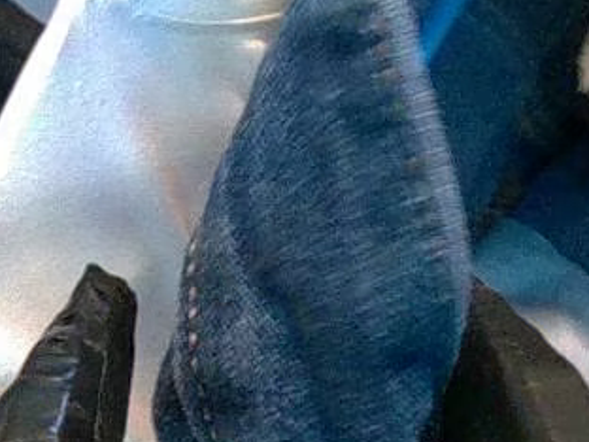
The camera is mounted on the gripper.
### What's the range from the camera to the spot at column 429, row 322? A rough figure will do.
~74 mm.

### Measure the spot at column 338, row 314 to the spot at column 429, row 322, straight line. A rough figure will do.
~8 mm.

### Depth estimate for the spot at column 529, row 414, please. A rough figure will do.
~73 mm.

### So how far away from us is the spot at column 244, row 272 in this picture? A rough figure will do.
~82 mm.

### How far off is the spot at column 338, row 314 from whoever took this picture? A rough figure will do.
~75 mm.

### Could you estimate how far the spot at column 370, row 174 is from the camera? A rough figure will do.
~72 mm.

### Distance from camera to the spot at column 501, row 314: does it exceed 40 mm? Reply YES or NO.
YES.

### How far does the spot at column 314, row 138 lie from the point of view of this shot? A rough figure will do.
~75 mm.

